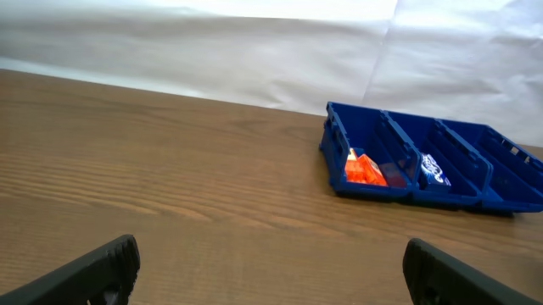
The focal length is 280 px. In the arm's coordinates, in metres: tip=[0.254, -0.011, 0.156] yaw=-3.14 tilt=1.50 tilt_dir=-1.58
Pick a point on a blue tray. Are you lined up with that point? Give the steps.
Blue tray: pixel (400, 131)
Spot straight below the gripper: below the picture
Gap right in the picture ≈ 0.191 m
Gap up in the picture ≈ 0.307 m
Picture right, in the arm's axes = (cos(yaw), sin(yaw)) = (cos(-3.14), sin(-3.14)) = (-1.000, -0.002)
Picture up, in the arm's axes = (-sin(yaw), cos(yaw)) = (0.002, -1.000)
Move = gap right × picture right + gap up × picture up = 0.191 × (-1.000, -0.002) + 0.307 × (0.002, -1.000) = (-0.190, -0.307) m
Goal = tip + move = (0.254, -0.011) + (-0.190, -0.307) = (0.064, -0.318) m
Distance to move = √((-0.190)² + (-0.307)²) = 0.361 m
Lined up (within 0.02 m)? 0.361 ≥ 0.02, so no
